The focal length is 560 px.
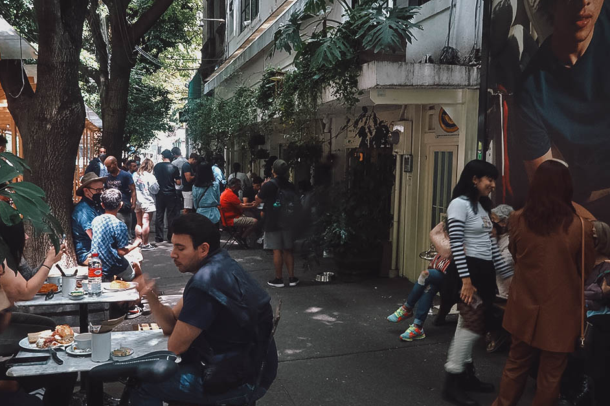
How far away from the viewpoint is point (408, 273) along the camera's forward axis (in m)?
8.47

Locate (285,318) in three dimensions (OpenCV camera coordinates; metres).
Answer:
(-0.24, 1.38, 6.74)

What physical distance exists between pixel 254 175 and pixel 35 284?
9610 millimetres

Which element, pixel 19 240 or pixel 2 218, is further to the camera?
pixel 19 240

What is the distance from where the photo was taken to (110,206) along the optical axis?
587 centimetres

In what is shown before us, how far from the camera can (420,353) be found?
5565 mm

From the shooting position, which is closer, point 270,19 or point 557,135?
point 557,135

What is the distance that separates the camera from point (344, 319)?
6669 mm

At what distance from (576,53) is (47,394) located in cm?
501

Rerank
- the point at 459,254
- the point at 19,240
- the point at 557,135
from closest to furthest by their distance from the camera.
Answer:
the point at 19,240
the point at 459,254
the point at 557,135

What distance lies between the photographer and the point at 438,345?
19.0 feet

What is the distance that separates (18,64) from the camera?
7.18 m

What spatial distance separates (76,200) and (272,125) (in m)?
4.59

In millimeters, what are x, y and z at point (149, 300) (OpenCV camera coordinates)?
(-840, 531, 3054)

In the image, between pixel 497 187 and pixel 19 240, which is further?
pixel 497 187

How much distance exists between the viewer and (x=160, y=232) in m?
12.2

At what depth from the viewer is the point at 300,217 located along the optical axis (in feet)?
29.2

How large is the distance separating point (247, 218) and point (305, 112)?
332 cm

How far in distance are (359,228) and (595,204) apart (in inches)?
147

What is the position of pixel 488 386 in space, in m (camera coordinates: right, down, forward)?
(1.52, 1.52, 4.68)

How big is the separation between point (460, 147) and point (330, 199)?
2337 millimetres

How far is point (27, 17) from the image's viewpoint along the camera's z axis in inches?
636

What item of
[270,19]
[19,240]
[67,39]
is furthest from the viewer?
[270,19]
